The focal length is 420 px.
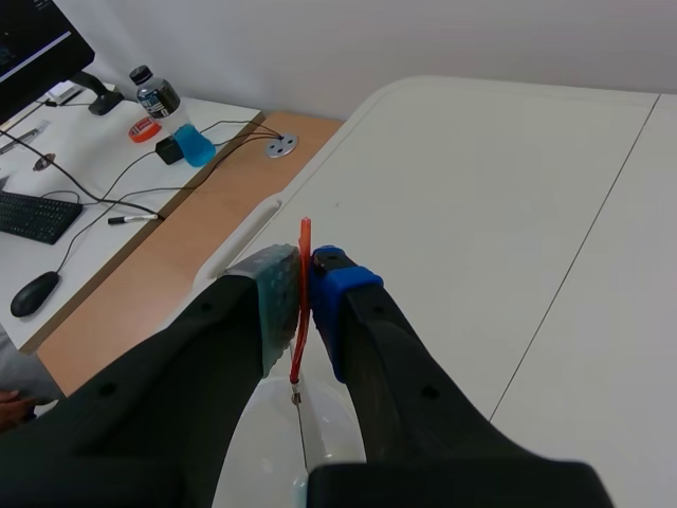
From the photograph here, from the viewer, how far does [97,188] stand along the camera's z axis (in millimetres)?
1012

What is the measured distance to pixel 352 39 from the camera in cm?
67.6

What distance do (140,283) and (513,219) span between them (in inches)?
26.65

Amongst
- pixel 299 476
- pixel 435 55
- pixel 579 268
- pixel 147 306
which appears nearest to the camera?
pixel 299 476

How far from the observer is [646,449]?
0.21 m

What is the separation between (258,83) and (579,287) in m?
0.84

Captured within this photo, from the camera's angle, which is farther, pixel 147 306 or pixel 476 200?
pixel 147 306

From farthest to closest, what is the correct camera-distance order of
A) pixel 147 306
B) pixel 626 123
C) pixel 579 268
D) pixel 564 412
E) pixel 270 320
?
pixel 147 306 → pixel 626 123 → pixel 579 268 → pixel 564 412 → pixel 270 320

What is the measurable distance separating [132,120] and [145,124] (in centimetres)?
11.3

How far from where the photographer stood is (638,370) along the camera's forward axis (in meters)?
0.23

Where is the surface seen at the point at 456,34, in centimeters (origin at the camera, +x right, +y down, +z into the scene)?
(15.3, -29.8, 56.4)

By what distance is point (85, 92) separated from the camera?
1465 mm

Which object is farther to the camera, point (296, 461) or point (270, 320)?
point (296, 461)

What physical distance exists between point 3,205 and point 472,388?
1.33 m

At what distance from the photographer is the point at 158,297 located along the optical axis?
0.72m

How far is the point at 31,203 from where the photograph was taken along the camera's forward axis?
3.446 ft

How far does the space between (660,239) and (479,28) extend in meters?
0.39

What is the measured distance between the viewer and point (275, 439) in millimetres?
276

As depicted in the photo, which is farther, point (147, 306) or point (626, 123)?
point (147, 306)

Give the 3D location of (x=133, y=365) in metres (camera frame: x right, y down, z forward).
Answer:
(-0.035, 0.019, 0.068)

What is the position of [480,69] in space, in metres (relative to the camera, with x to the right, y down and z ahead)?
(0.194, -0.260, 0.586)

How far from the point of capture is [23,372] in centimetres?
102.1

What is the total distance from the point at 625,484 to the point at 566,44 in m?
0.48
